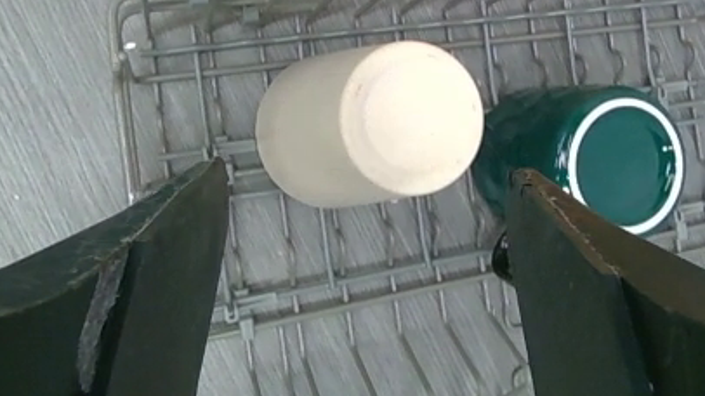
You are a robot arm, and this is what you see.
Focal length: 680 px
<question>Which way would a fan aimed from the beige cup at the dark teal mug push the air, left or right as seen by the camera?</question>
<answer>Right.</answer>
<question>With the gripper at the image centre, which of its sides is less likely to bump the dark teal mug, right or left?</question>
<answer>Left.</answer>
